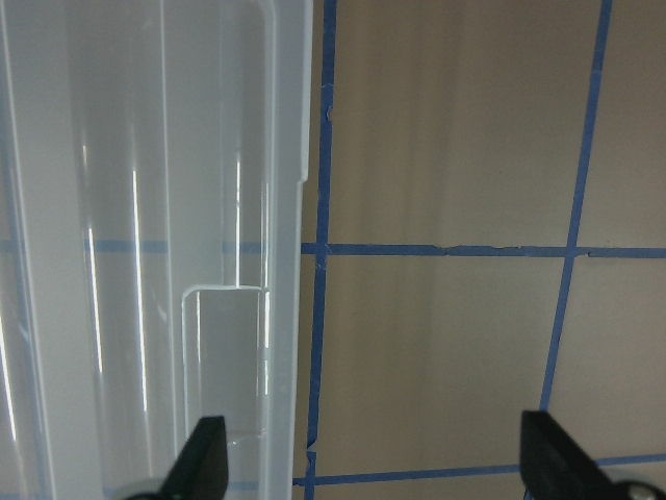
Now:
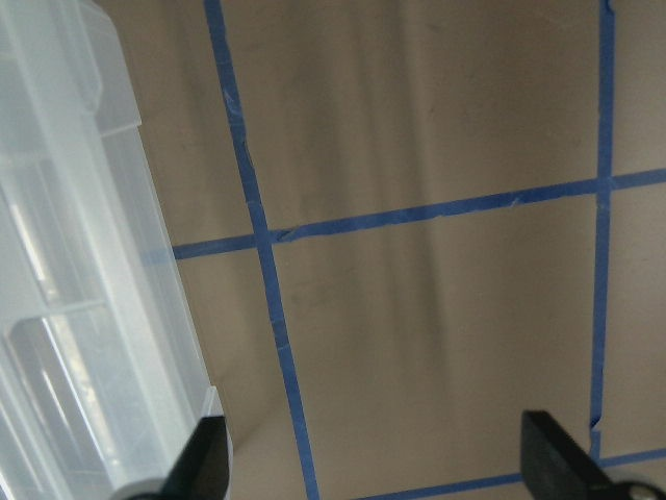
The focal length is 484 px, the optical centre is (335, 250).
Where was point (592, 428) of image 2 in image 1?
[308, 450]
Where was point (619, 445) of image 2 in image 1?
[331, 467]
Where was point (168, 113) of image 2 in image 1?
out of view
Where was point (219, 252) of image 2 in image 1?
out of view
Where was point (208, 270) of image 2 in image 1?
out of view
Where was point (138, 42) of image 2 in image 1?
out of view
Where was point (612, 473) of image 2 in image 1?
on the gripper
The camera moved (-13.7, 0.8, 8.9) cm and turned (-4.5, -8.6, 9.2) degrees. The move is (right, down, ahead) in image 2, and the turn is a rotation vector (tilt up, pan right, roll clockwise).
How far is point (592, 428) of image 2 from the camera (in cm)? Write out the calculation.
Same point in image 1: (308, 450)
Lens distortion: small
Corrected for the turn = (308, 450) rotated by (4.5, 8.6, -9.2) degrees = (409, 404)
Parallax in x = 409 - 592 = -183 px
Pixels from centre = 409 - 335 = 74 px
Depth = (focal length * move right - pixels from centre * move ahead) / parallax = (484 * (-13.7) - 74 * 8.9) / (-183) = (-6630.8 - 658.6) / (-183) = -7289.4 / (-183) = 39.8 cm
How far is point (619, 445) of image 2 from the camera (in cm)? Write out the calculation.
Same point in image 1: (331, 467)
Lens distortion: small
Corrected for the turn = (331, 467) rotated by (4.5, 8.6, -9.2) degrees = (434, 418)
Parallax in x = 434 - 619 = -185 px
Pixels from centre = 434 - 335 = 99 px
Depth = (focal length * move right - pixels from centre * move ahead) / parallax = (484 * (-13.7) - 99 * 8.9) / (-185) = (-6630.8 - 881.1) / (-185) = -7511.9 / (-185) = 40.6 cm
